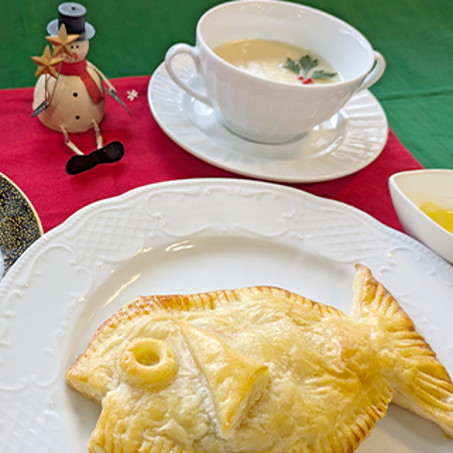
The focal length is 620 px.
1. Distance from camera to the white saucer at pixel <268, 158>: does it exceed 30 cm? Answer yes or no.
yes
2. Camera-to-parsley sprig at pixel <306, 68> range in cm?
42.6
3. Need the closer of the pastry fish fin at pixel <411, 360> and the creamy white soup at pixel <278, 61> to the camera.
pastry fish fin
